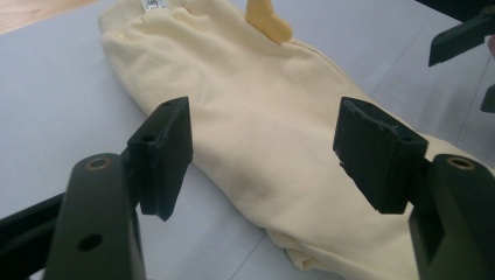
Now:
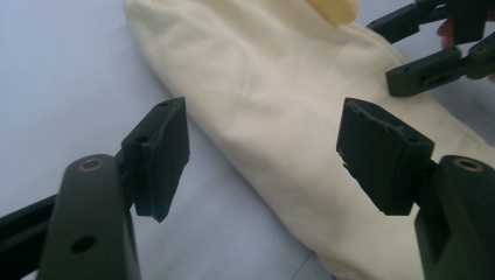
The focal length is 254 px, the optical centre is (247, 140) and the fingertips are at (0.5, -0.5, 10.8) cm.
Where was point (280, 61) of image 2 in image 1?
[234, 76]
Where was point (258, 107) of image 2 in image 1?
[215, 117]
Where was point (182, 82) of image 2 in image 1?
[149, 100]
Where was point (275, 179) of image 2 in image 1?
[228, 172]
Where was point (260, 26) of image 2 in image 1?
[215, 49]
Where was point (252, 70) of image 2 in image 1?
[209, 86]
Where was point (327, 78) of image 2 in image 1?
[276, 87]
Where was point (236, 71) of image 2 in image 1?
[194, 88]
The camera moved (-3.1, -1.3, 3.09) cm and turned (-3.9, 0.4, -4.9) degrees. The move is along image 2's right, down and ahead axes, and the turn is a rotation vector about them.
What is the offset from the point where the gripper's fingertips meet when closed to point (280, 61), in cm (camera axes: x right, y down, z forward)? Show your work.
Match in image 1: (234, 76)
Lens distortion: small
Without the rotation = (234, 76) rotated by (3.9, -0.4, 4.9) degrees = (238, 56)
Parallax in x = 238 − 280 = -42 px
Pixels from centre = 238 − 247 = -9 px
Depth = (focal length × move right − pixels from centre × move ahead) / parallax = (254 × (-3.1) − (-9) × 3.09) / (-42) = (-787.4 − (-27.81)) / (-42) = -759.59 / (-42) = 18.1 cm
Right of the camera = (x − centre x) × depth / focal length = (280 − 247) × 18.1 / 254 = 2.4 cm
Down from the camera = (y − centre y) × depth / focal length = (61 − 140) × 18.1 / 254 = -5.6 cm
Offset = (right, down, depth) − fingertips = (2.4, -5.6, 18.1) − (0.5, -0.5, 10.8) = (1.9, -5.1, 7.3) cm
Between the fingers? no
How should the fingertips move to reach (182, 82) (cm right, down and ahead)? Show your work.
Match in image 1: (149, 100)
Lens distortion: small
Without the rotation = (149, 100) rotated by (3.9, -0.4, 4.9) degrees = (150, 73)
Parallax in x = 150 − 182 = -32 px
Pixels from centre = 150 − 247 = -97 px
Depth = (focal length × move right − pixels from centre × move ahead) / parallax = (254 × (-3.1) − (-97) × 3.09) / (-32) = (-787.4 − (-299.73)) / (-32) = -487.67 / (-32) = 15.2 cm
Right of the camera = (x − centre x) × depth / focal length = (182 − 247) × 15.2 / 254 = -3.9 cm
Down from the camera = (y − centre y) × depth / focal length = (82 − 140) × 15.2 / 254 = -3.5 cm
Offset = (right, down, depth) − fingertips = (-3.9, -3.5, 15.2) − (0.5, -0.5, 10.8) = (-4.4, -3.0, 4.4) cm
Between the fingers? no
